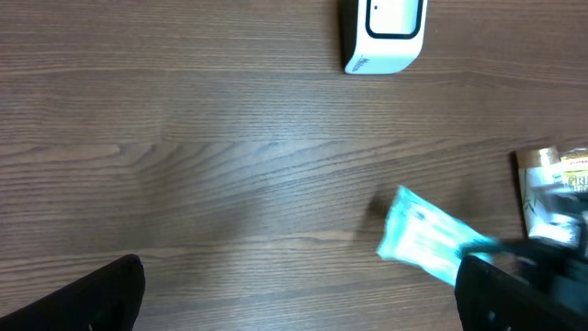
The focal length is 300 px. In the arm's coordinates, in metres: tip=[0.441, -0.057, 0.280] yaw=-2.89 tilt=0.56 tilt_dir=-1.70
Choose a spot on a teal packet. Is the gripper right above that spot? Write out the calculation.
Teal packet: at (427, 235)
Where the gripper would land: (242, 206)
Offset right in the picture: about 0.204 m
Offset up in the picture: about -0.029 m
Picture right, in the arm's axes = (cos(yaw), sin(yaw)) = (cos(-2.89), sin(-2.89)) = (-0.969, -0.249)
Picture up, in the arm's axes = (-sin(yaw), cos(yaw)) = (0.249, -0.969)
Move = offset right * picture right + offset up * picture up = 0.204 * (-0.969, -0.249) + (-0.029) * (0.249, -0.969) = (-0.205, -0.023) m
New position = tip + move = (0.441, -0.057) + (-0.205, -0.023) = (0.236, -0.080) m
Length of the move = sqrt((-0.205)^2 + (-0.023)^2) = 0.206 m
Lined up (within 0.02 m)? 0.206 >= 0.02, so no
